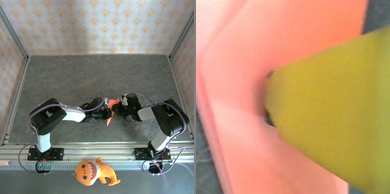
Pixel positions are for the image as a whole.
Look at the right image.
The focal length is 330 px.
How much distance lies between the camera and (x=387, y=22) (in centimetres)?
12.0

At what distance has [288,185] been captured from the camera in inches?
3.62

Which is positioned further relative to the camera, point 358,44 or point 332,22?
point 332,22

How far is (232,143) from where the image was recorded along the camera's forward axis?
85 millimetres

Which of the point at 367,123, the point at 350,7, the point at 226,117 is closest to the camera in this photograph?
the point at 367,123

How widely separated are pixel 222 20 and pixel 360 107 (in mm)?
43

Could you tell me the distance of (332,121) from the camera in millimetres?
68

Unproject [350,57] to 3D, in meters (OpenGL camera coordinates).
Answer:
(0.011, 0.008, -0.064)

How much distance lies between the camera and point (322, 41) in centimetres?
10.2

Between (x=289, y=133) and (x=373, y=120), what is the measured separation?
0.076 feet

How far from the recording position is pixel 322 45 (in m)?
0.102

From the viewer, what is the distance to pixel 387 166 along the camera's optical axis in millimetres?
60

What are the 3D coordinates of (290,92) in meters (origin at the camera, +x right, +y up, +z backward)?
(0.000, 0.001, -0.077)

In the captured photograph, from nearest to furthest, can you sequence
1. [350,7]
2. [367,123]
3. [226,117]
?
[367,123], [226,117], [350,7]

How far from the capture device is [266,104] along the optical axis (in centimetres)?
8.4

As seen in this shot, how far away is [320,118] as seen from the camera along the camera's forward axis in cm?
7.0

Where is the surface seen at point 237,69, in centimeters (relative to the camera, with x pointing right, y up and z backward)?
(-1.4, 0.7, -8.6)

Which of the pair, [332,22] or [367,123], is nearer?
[367,123]

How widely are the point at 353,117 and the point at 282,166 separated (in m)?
0.035

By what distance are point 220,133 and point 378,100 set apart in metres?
0.042

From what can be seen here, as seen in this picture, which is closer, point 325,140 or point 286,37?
point 325,140
